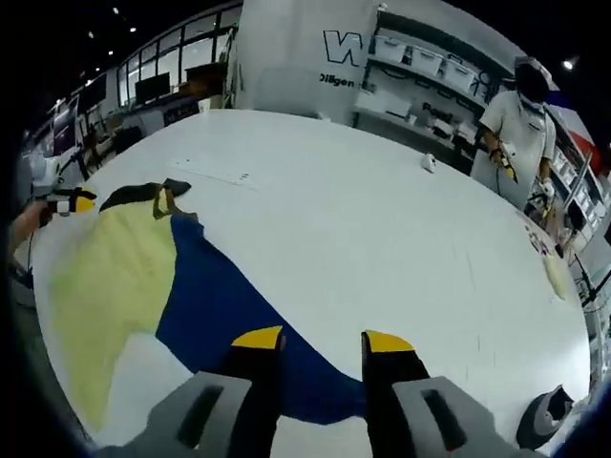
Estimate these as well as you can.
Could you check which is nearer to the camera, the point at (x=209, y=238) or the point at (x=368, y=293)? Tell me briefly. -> The nearer one is the point at (x=209, y=238).
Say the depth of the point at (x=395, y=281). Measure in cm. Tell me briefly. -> About 23.3 centimeters from the camera.
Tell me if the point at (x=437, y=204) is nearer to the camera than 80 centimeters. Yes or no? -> Yes
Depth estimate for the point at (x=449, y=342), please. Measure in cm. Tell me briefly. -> The depth is 21.4 centimeters.
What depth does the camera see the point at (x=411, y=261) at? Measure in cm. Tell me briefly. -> Maybe 25.8 centimeters.
